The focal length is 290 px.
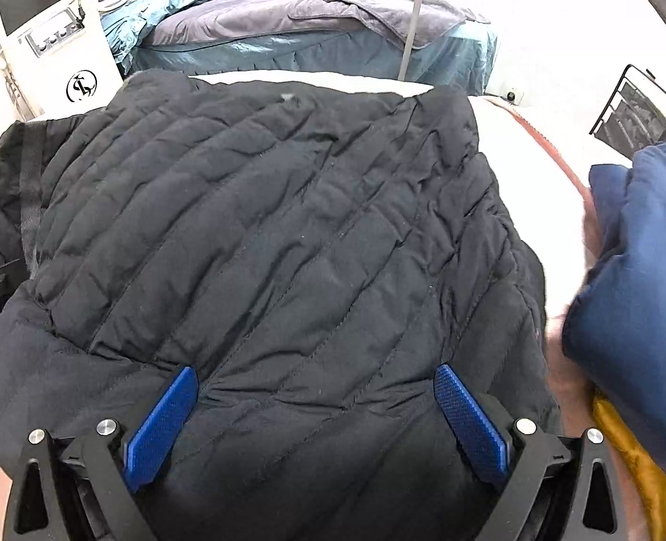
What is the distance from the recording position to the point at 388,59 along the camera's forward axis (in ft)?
1.719

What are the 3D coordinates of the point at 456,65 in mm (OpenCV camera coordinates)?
(304, -491, 522)

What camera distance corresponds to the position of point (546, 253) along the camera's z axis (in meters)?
0.172

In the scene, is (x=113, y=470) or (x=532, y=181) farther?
(x=532, y=181)

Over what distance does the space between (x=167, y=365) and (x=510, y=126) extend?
375mm

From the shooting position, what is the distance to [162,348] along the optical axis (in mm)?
98

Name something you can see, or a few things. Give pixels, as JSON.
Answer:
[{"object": "folded navy garment", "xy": [638, 283]}, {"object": "yellow cloth", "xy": [628, 458]}]

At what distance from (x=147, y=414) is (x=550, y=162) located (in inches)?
14.20

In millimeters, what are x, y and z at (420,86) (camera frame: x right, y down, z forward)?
(113, -232, 303)

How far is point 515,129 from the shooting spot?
25.4 centimetres

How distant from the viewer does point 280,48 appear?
61.6cm

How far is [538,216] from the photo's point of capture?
191 millimetres

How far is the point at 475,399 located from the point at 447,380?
0.017 metres

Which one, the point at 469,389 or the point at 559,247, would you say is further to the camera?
the point at 559,247

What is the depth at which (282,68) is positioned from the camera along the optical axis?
0.673 metres

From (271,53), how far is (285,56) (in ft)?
0.182

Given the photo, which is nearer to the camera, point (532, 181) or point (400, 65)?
point (532, 181)

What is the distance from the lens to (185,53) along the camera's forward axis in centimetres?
78.3
